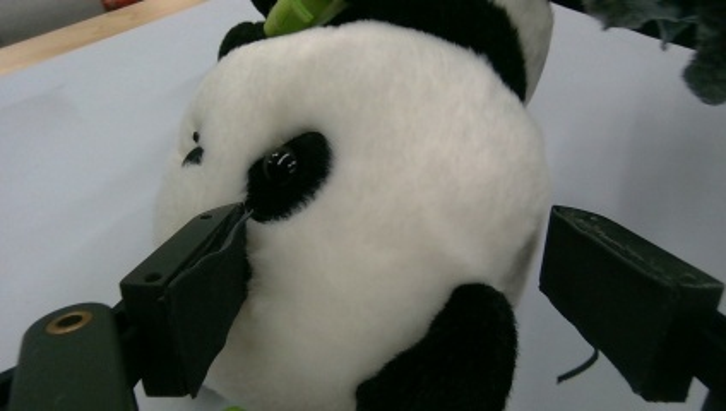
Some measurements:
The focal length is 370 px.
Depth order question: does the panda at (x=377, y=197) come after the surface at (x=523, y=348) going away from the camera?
no
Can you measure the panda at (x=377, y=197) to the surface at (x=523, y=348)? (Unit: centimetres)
12.4 cm
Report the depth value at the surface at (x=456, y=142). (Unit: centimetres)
10.4 cm
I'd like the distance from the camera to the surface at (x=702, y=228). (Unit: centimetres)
24.3 cm
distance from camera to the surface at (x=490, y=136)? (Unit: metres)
0.105 m
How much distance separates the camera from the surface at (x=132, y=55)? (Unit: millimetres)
283 mm
